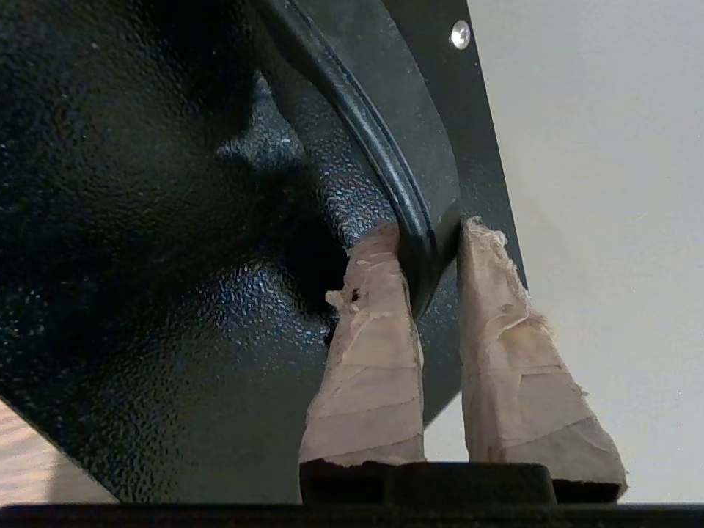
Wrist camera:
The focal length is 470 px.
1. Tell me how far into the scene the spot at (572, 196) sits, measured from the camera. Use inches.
approx. 13.4 inches
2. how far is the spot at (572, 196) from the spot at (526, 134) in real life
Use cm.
approx. 5.8 centimetres
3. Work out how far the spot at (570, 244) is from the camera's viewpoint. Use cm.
approx. 35.1 centimetres
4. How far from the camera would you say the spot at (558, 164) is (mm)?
approx. 336 millimetres
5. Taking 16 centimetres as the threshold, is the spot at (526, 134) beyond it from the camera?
yes
